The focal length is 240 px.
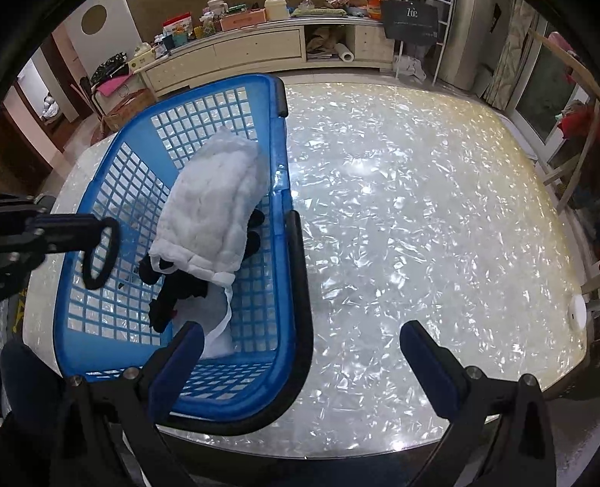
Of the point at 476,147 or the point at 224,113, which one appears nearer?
the point at 224,113

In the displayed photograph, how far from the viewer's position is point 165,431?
0.166m

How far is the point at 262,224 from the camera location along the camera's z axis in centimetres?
26.7

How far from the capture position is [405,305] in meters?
0.221

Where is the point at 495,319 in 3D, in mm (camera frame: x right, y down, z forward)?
(240, 88, 198)

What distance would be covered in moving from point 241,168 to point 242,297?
0.130 metres

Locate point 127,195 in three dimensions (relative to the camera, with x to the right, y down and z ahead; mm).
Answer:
(-187, -56, 199)

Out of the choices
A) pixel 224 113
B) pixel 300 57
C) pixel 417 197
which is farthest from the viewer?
pixel 300 57

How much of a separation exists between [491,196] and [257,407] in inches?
15.74

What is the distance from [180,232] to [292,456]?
0.239 m

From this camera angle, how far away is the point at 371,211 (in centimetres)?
27.1

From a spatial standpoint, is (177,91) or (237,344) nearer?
(237,344)

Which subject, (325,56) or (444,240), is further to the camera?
(325,56)

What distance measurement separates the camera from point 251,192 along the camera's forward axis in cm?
21.4

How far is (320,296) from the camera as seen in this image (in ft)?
0.761

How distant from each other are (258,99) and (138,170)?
6.24 inches

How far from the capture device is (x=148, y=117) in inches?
7.94

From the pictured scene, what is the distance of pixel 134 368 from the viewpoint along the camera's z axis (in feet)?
0.197

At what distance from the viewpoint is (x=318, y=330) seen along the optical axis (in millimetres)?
217

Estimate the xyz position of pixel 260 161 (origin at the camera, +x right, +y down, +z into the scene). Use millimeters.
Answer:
(-42, -87, 236)

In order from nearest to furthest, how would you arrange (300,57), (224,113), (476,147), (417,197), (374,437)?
(374,437), (224,113), (417,197), (476,147), (300,57)

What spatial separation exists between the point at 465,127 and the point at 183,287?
55.4 centimetres

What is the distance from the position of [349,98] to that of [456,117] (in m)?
0.237
